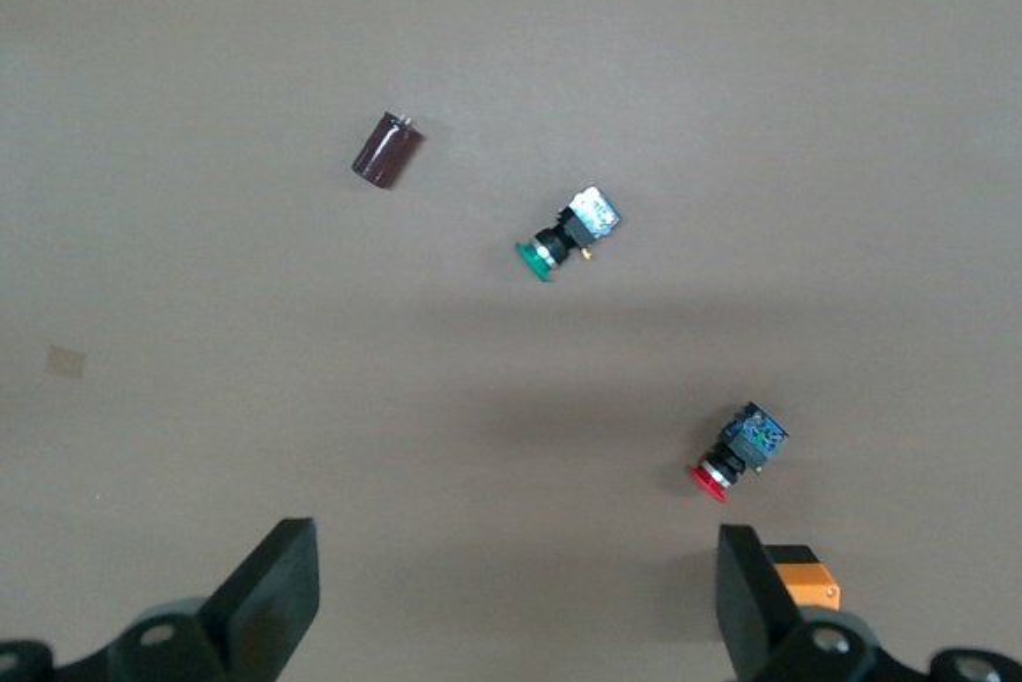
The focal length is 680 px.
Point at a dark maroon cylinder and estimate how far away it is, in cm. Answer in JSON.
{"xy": [393, 141], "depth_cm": 50.6}
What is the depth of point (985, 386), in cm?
55.7
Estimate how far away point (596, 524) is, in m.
0.571
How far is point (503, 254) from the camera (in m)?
0.541
